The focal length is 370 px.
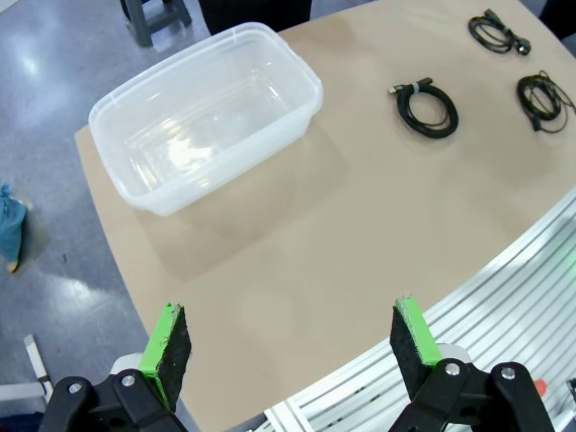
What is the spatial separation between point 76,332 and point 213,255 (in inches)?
48.50

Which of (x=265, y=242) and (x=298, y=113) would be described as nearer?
(x=298, y=113)

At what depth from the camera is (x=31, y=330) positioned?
134.9 cm

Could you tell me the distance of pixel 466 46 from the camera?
707 millimetres

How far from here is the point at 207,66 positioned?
583mm

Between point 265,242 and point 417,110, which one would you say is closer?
point 265,242

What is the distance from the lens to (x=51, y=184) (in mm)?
1583

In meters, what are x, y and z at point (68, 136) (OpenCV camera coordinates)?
(-1.160, -0.422, 1.671)

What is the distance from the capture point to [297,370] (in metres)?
0.50

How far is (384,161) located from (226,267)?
0.31 m

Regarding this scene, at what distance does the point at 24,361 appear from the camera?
129.6cm

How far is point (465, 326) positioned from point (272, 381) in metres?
0.41

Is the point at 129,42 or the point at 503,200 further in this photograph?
the point at 129,42

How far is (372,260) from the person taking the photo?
54.9 centimetres

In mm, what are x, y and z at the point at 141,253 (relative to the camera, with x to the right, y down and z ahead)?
(-233, 59, 551)

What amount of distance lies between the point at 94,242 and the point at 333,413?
1.33m

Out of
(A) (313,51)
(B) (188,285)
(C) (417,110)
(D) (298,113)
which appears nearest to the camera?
(D) (298,113)

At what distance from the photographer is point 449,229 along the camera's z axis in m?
0.57

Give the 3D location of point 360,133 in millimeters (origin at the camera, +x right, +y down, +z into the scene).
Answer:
(127, -145, 622)

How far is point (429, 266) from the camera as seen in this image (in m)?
0.55

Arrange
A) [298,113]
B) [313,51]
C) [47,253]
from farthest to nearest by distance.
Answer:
[47,253] > [313,51] > [298,113]

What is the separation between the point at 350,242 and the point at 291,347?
0.18 m

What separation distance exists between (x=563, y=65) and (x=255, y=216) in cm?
88.3
